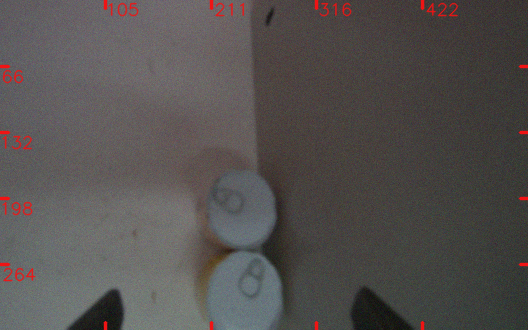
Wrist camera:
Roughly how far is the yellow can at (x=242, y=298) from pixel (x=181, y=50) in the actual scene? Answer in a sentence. They're about 30.5cm apart.
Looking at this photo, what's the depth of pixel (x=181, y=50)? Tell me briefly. 33.8cm from the camera.
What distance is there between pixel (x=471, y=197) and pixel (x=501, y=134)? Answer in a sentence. The distance is about 2.8cm.
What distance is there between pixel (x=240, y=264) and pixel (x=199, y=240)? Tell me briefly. ~7.0cm
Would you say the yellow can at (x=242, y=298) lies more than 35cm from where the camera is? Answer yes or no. No.
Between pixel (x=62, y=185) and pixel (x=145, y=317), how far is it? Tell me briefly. Estimated: 15.3cm.
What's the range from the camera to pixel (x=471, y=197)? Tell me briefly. Depth: 12.4cm.
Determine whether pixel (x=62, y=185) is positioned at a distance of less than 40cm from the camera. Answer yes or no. Yes.
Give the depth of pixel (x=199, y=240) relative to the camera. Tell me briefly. Somewhere near 27.7cm.
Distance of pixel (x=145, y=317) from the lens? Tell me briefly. Roughly 23.5cm from the viewpoint.
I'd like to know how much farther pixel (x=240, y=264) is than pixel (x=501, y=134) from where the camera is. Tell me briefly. Around 11.4cm, I think.
